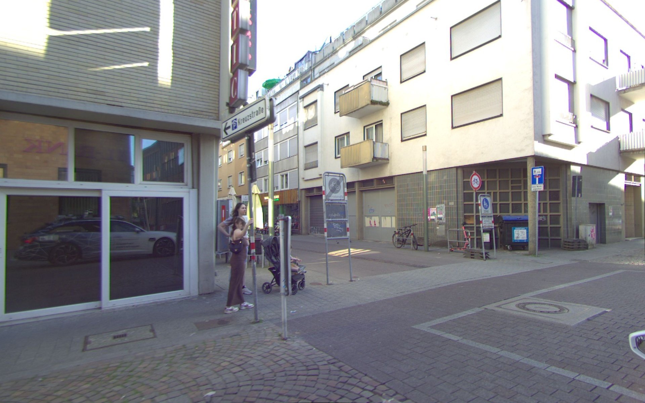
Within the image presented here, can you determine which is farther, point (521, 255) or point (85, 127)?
point (521, 255)

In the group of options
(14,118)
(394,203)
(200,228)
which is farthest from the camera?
(394,203)

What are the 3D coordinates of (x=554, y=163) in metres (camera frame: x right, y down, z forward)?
(10.05, -1.72, 14.49)

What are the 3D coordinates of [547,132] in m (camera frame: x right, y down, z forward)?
(8.49, -2.63, 12.65)

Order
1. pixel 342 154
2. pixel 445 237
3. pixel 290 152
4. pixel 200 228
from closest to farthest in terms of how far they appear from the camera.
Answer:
1. pixel 200 228
2. pixel 445 237
3. pixel 342 154
4. pixel 290 152

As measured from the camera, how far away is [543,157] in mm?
13391

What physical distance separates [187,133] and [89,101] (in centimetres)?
164

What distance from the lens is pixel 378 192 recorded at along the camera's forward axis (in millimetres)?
20212

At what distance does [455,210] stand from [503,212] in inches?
77.0

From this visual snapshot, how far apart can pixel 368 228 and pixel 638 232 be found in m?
15.9

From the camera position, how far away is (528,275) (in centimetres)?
796

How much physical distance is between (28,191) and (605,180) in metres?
22.1

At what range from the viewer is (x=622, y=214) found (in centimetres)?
1990

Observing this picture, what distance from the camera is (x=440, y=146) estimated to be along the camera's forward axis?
51.7ft

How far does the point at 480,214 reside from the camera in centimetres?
1143

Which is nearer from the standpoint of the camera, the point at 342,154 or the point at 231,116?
the point at 231,116

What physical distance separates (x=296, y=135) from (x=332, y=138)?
5.32 m

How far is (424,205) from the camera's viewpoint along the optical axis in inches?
566

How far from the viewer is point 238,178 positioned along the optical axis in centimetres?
4145

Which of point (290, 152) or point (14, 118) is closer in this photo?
point (14, 118)

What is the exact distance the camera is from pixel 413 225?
56.8 feet

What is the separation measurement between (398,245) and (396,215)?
8.35 feet

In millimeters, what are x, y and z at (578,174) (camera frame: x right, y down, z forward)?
(11578, -1294, 15108)
